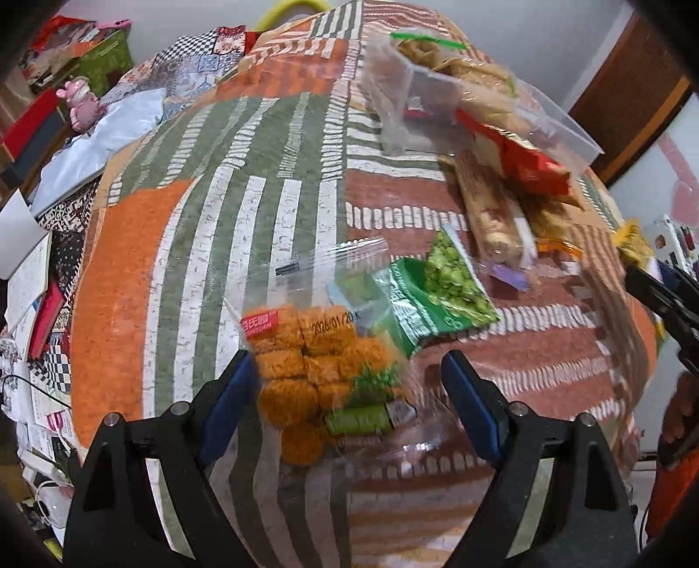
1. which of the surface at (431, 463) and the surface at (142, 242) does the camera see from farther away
surface at (142, 242)
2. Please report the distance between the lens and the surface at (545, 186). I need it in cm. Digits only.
13.6
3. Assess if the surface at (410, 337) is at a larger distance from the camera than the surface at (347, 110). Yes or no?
no
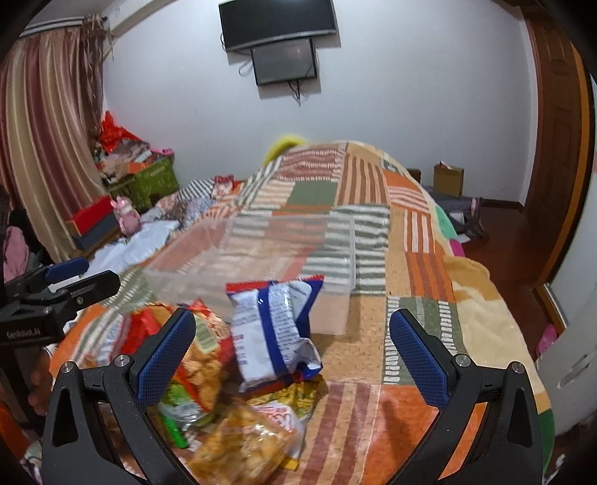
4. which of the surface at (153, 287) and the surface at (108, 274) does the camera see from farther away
surface at (153, 287)
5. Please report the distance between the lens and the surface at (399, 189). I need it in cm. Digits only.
50.6
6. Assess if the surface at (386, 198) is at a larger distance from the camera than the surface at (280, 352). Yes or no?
yes
